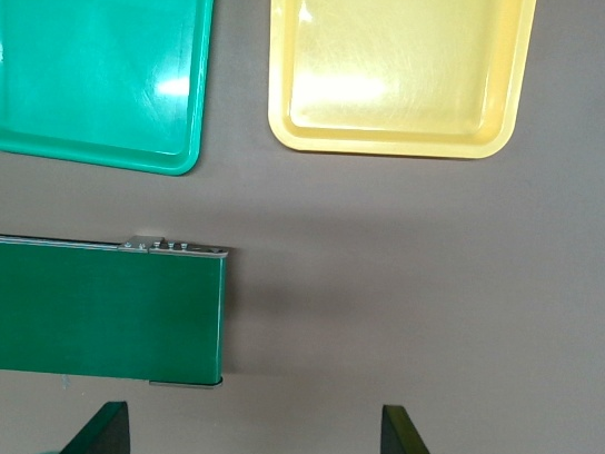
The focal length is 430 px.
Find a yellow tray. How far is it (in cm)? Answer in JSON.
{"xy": [403, 68], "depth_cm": 46.8}
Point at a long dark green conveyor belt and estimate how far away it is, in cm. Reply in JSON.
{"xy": [75, 318], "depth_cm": 46.7}
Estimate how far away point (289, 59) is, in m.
0.46
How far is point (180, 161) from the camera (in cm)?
47.6
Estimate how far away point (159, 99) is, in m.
0.48
